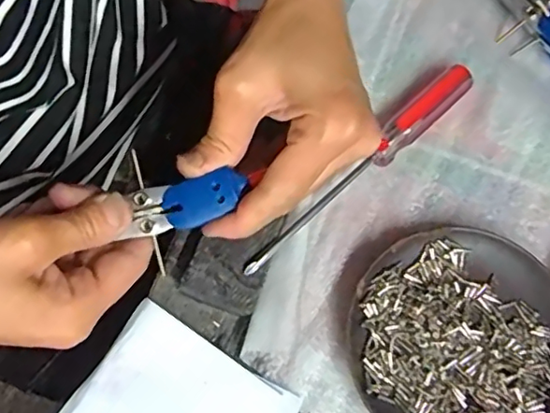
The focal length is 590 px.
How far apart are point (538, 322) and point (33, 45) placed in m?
0.296

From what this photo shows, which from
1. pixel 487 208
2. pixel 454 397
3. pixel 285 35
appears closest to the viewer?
pixel 285 35

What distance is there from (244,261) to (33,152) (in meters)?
0.146

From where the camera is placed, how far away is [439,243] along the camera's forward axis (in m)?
0.320

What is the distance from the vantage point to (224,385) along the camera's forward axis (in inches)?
12.01

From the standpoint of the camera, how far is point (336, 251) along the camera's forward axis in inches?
12.94

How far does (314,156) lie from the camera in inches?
9.81

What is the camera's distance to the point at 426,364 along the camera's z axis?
0.984 ft

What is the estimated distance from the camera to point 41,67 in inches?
11.99

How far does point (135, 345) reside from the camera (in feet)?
1.026

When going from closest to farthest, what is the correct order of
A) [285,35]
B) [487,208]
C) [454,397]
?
[285,35] → [454,397] → [487,208]

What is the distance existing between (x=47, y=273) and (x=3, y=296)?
0.021 meters

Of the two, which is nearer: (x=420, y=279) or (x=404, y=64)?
(x=420, y=279)

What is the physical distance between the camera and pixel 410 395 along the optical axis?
29.5 cm

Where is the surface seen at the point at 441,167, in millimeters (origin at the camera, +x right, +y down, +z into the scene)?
(99, -23, 349)

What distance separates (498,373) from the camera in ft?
0.996

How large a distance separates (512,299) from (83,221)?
0.223m

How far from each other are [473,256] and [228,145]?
0.487 feet

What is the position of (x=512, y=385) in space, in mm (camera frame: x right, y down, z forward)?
(121, 91, 301)

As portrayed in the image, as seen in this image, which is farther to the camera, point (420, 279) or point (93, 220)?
point (420, 279)

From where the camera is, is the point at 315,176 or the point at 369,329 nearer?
the point at 315,176

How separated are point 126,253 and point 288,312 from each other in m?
0.087

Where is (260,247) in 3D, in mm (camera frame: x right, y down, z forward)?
(-8, 22, 312)
